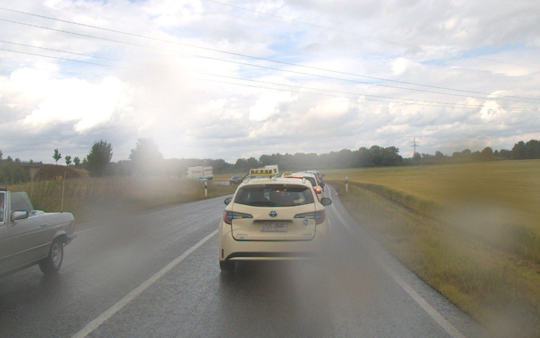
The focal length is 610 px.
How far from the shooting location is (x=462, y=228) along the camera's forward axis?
22535mm

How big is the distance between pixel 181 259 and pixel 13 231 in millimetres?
3680

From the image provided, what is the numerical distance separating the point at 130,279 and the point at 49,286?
109 centimetres

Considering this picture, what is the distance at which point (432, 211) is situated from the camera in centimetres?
2790

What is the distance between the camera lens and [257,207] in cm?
879

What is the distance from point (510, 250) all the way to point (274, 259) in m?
10.2

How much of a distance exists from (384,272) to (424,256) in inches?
55.6

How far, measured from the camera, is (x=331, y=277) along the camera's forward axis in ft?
29.1

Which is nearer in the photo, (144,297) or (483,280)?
(144,297)

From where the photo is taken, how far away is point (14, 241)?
790cm

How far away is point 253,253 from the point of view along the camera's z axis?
866cm

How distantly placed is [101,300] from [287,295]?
90.9 inches

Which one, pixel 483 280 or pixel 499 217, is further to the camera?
pixel 499 217

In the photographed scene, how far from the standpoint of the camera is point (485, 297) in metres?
7.76

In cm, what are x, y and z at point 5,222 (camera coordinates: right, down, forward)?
(-356, 69, 834)

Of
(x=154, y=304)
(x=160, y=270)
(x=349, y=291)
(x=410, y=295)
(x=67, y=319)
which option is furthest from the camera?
(x=160, y=270)

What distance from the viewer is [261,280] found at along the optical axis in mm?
8946

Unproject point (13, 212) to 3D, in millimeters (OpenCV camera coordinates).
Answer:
(-3682, 593, 8905)

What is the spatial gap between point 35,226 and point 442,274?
600 centimetres

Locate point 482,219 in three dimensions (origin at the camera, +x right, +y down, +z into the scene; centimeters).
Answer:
(700, 158, 2006)

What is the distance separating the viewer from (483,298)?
303 inches

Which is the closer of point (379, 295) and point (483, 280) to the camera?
point (379, 295)

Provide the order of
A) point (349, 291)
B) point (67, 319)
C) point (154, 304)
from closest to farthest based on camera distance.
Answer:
point (67, 319), point (154, 304), point (349, 291)
